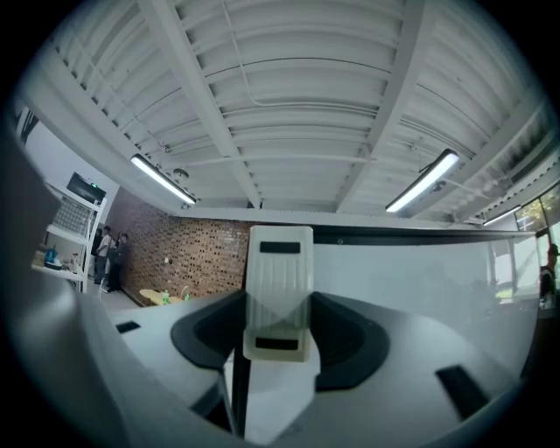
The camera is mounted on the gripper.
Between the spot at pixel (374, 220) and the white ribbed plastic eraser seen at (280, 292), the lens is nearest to the white ribbed plastic eraser seen at (280, 292).
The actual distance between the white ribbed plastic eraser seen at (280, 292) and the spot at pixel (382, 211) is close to 2.99 m.
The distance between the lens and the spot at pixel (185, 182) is 2.21 m.
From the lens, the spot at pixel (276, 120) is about 1.09 m away.
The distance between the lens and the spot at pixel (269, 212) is 2.54 m.
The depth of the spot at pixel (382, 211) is 2.21 m.
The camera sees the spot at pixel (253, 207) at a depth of 2.66 m.
